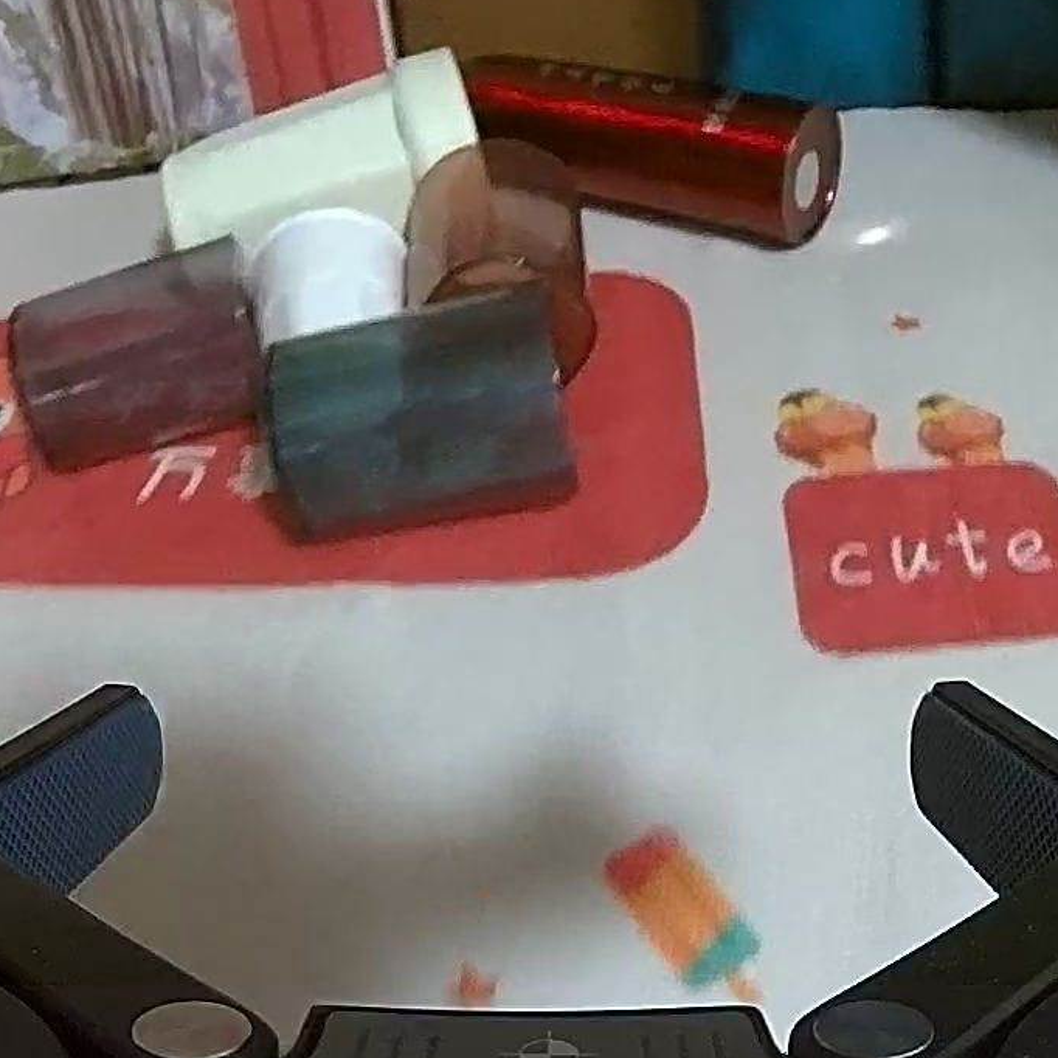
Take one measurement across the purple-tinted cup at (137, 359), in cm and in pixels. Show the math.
Real size ≈ 6.6 cm
Opposite edges: (113, 273), (161, 446)
Apparent size = sqrt((161 - 113)^2 + (446 - 273)^2) = 180 px
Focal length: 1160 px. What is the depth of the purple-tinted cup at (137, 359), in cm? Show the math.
Distance = focal length * real size / apparent size = 1160 * 6.6 / 180 = 42.5 cm
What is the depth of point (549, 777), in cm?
28.9
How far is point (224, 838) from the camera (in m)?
0.282
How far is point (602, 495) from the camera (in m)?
0.373
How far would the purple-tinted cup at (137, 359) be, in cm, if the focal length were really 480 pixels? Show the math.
Distance = focal length * real size / apparent size = 480 * 6.6 / 180 = 17.6 cm
